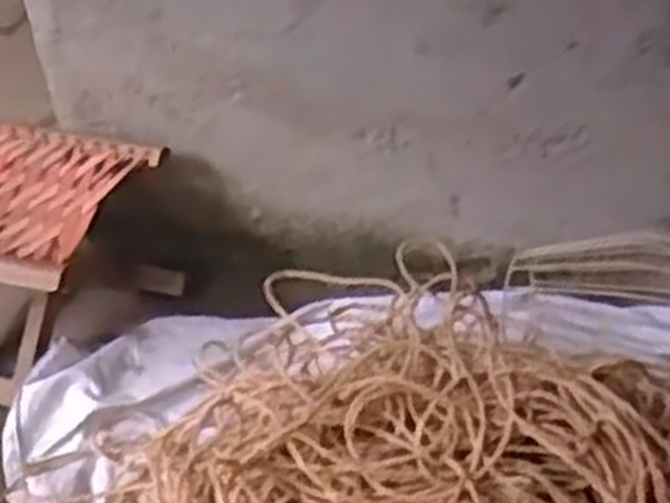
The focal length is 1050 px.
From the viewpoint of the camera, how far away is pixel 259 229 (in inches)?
55.09

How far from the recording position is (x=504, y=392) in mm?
1036

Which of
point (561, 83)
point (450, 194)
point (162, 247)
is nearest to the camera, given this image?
point (561, 83)

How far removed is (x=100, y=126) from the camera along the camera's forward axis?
4.305 feet

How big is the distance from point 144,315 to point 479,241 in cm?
45.1

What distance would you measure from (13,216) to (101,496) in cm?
32.8

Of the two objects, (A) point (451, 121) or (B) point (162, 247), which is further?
(B) point (162, 247)

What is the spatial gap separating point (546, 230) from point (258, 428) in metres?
0.457

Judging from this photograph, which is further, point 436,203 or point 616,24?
point 436,203

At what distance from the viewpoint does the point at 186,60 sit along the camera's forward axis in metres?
1.242

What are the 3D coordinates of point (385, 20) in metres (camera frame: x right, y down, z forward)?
(0.055, -0.253, 1.137)

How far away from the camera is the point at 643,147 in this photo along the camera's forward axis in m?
1.192

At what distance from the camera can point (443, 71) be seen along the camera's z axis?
3.836 ft

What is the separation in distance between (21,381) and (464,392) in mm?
534

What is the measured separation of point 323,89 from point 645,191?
39.4cm

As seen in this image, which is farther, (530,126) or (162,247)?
(162,247)

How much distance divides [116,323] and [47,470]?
25.9cm

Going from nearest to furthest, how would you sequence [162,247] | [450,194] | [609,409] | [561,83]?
[609,409]
[561,83]
[450,194]
[162,247]

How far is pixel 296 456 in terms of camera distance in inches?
40.48

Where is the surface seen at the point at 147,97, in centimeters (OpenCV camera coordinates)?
(-23.3, -19.0, 128.2)

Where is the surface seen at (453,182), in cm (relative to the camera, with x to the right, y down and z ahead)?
(14.3, -8.4, 127.2)

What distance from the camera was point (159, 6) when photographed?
1.194 metres

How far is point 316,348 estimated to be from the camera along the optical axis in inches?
43.92
